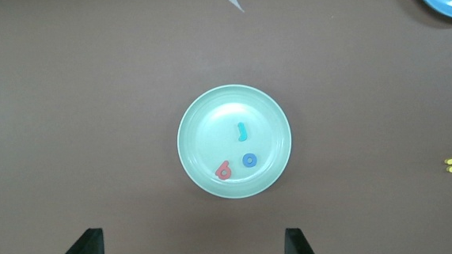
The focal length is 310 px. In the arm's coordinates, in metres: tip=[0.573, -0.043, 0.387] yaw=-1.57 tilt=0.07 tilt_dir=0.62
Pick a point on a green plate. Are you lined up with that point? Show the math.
Green plate: pixel (205, 124)
Where the gripper would land: (217, 146)
Error right in the picture ≈ -0.022 m
Error up in the picture ≈ 0.039 m
Picture right, in the arm's axes = (cos(yaw), sin(yaw)) = (cos(-1.57), sin(-1.57)) = (0.001, -1.000)
Picture up, in the arm's axes = (-sin(yaw), cos(yaw)) = (1.000, 0.001)
Move = error right × picture right + error up × picture up = -0.022 × (0.001, -1.000) + 0.039 × (1.000, 0.001) = (0.039, 0.022) m
New position = tip + move = (0.573, -0.043) + (0.039, 0.022) = (0.612, -0.021) m
Length of the move = √(0.039² + 0.022²) = 0.045 m
Lined up (within 0.02 m)? 0.045 ≥ 0.02, so no
